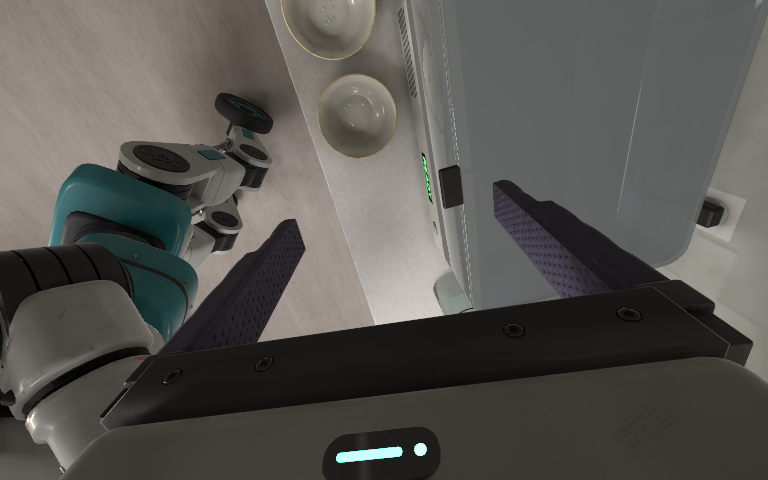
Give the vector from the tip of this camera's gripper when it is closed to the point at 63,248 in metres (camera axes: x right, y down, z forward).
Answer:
(-0.281, 0.022, 0.060)

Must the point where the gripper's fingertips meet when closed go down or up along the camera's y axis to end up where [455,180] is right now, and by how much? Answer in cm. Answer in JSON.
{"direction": "up", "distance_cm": 5.3}

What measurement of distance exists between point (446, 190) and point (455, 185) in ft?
0.04

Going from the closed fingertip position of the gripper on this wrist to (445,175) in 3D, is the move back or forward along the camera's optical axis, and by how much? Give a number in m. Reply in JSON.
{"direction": "forward", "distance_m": 0.145}

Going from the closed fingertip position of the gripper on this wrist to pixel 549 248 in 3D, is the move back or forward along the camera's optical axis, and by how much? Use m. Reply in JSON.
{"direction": "back", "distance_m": 0.081}

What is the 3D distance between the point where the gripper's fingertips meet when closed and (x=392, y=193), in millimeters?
379

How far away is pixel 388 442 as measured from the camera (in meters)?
0.05

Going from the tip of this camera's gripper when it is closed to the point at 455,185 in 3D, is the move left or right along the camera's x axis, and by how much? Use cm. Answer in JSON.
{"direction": "right", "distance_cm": 7.6}

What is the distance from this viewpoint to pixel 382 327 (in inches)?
3.09

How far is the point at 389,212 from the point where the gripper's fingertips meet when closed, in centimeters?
39.2

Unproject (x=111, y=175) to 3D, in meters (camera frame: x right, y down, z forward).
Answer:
(-0.491, -0.116, 0.564)

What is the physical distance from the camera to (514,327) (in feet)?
0.23

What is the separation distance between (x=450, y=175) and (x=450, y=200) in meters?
0.03

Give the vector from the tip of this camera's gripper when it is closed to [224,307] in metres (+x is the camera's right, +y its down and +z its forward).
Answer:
(-0.070, 0.042, -0.084)

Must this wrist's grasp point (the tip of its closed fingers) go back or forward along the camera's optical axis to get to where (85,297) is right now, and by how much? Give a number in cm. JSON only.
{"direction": "forward", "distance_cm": 3.8}

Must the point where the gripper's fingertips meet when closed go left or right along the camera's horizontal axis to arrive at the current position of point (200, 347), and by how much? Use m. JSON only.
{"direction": "left", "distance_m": 0.068}

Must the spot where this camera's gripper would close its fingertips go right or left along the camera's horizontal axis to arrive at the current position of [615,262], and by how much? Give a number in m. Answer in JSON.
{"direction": "right", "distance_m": 0.067}

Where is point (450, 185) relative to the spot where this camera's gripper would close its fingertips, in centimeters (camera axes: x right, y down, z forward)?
(7.0, -4.8, 15.2)

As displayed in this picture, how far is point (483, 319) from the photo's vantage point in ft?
0.24

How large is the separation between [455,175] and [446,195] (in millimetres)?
25
